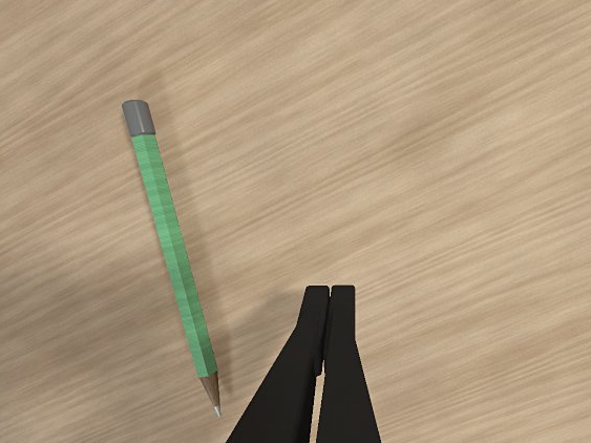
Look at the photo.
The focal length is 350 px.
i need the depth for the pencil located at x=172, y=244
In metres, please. approximately 0.156 m
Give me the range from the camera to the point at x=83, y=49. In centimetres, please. approximately 16.3 cm
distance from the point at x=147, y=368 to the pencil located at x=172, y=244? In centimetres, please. approximately 6.6 cm
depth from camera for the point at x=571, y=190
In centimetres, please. approximately 12.2 cm
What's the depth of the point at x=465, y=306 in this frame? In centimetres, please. approximately 13.7 cm
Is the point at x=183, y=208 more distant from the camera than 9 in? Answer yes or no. no
